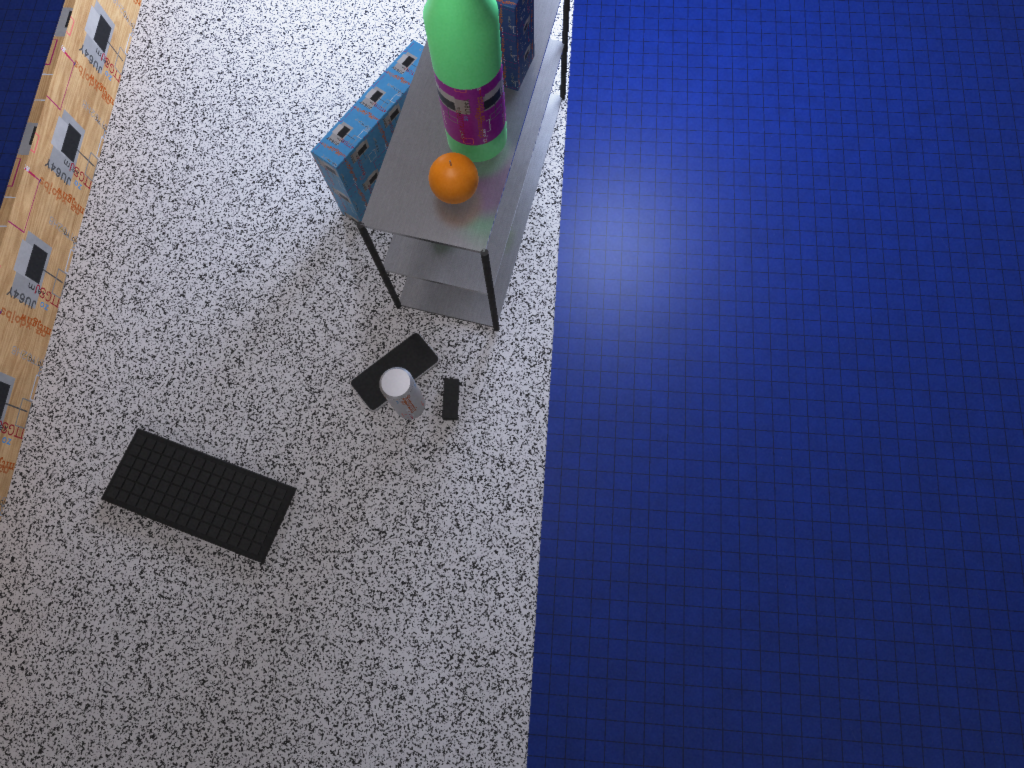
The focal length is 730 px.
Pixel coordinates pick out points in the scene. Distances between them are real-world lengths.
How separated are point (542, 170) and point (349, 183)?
370 millimetres

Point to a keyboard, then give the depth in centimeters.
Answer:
(200, 495), 121.0 centimeters

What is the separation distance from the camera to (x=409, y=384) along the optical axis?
112.6 centimetres

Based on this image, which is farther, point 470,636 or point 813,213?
point 813,213

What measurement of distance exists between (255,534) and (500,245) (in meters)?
0.616

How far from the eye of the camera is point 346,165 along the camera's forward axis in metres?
1.192

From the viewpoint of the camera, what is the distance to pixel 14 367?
1.236m

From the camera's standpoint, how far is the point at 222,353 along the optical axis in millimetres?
1297

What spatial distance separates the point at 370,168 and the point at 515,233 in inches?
11.02

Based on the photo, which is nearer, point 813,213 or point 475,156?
point 475,156

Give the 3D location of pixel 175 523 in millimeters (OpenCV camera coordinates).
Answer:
(-553, 229, 1198)

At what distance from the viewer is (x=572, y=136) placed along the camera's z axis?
2205 millimetres

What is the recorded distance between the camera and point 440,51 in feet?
2.802

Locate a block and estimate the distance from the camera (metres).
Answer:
[450, 399], 1.237 metres

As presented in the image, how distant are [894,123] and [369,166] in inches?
67.53

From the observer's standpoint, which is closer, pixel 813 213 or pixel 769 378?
pixel 769 378

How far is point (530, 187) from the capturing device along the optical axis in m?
1.364

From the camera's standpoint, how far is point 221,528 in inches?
46.95

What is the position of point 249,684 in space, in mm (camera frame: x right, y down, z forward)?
(-409, 468, 1135)
